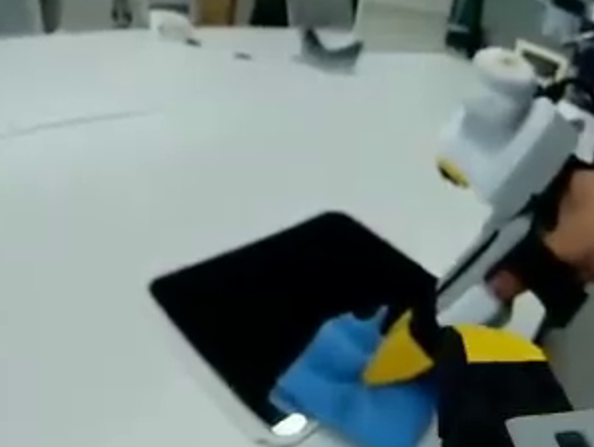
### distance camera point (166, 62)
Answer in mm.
828

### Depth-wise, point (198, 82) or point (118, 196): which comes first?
point (118, 196)

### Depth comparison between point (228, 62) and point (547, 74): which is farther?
point (547, 74)

